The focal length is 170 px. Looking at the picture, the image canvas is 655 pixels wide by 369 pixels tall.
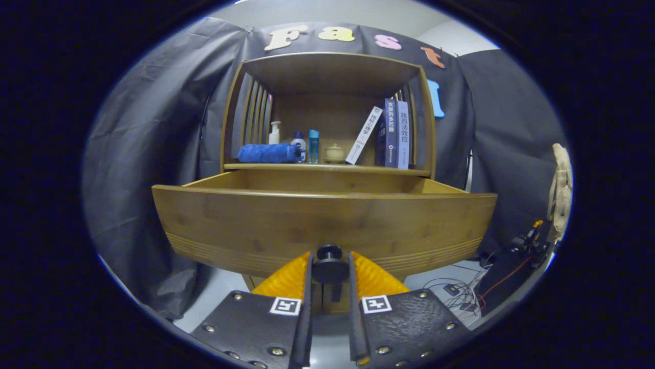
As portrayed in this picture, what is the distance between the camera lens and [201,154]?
608 millimetres

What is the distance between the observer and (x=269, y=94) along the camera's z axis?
0.590 metres

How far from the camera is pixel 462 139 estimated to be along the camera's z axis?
0.789m

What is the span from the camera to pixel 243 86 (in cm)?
57.7

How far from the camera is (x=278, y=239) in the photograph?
15.8 cm

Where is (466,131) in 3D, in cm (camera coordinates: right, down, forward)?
(89.8, -45.4, 77.5)

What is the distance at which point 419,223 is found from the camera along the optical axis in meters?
0.161

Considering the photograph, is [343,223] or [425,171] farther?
[425,171]

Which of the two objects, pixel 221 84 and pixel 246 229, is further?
pixel 221 84

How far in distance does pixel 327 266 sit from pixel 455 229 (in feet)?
0.557

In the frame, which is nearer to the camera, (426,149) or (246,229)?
(246,229)

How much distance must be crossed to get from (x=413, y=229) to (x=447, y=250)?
3.30 inches

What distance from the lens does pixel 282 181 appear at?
41.3 cm

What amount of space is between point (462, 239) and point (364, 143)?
0.451 meters

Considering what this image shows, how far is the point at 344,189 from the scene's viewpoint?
42.2 centimetres

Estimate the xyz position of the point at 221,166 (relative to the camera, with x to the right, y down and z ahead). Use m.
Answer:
(-0.277, -0.072, 0.351)

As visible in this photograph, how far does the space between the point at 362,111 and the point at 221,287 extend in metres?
1.009

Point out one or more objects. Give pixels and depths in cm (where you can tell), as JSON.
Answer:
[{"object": "rolled blue towel", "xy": [268, 152], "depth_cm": 40.7}, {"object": "little lidded pot", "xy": [334, 152], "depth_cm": 60.1}, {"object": "dark round knob", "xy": [330, 266]}, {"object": "wooden drawer", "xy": [322, 220], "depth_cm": 15.5}]
